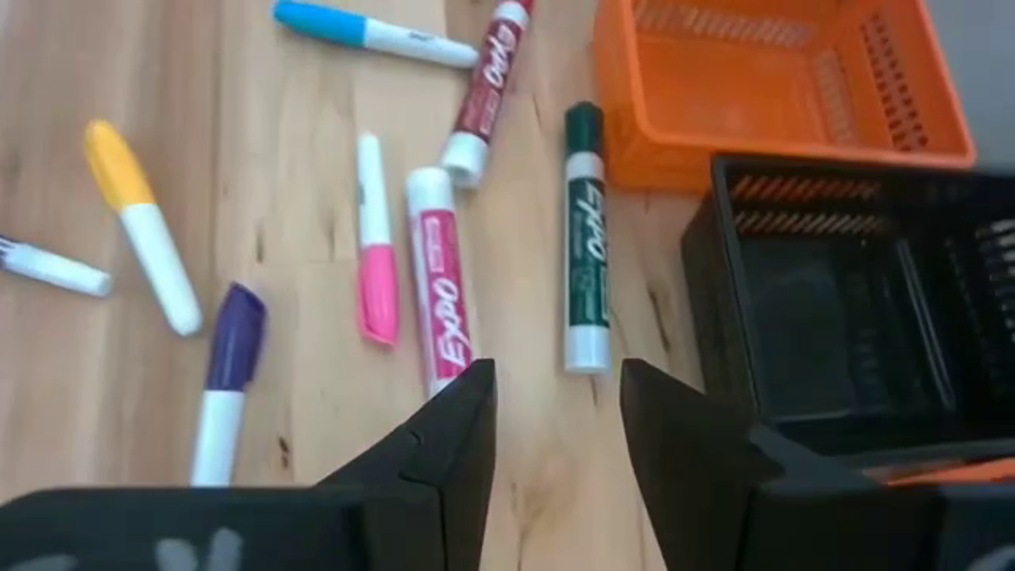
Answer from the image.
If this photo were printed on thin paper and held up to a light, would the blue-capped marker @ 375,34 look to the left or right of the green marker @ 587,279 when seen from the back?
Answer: Right.
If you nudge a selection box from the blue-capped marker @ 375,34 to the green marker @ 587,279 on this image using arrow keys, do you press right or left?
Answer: Right.
